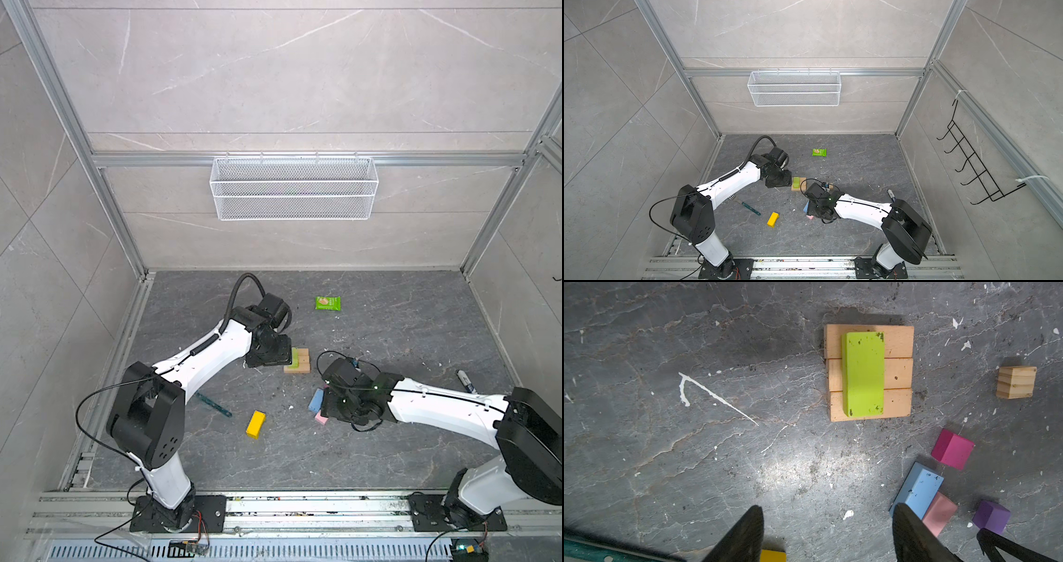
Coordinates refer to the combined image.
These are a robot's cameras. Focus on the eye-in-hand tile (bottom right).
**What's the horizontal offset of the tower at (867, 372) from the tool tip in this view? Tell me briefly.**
Best guess: 3.2 centimetres to the right.

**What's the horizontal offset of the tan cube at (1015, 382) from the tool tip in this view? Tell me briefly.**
Best guess: 18.9 centimetres to the right.

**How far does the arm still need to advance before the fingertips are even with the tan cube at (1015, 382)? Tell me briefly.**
12.7 centimetres forward.

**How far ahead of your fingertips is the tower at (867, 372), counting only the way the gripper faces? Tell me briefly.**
About 8.9 centimetres along the axis.

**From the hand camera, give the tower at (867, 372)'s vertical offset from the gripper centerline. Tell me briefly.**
A correction of 3.5 centimetres up.

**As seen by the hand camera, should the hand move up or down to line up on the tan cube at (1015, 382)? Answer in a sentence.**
Go up to aim at the tan cube at (1015, 382).

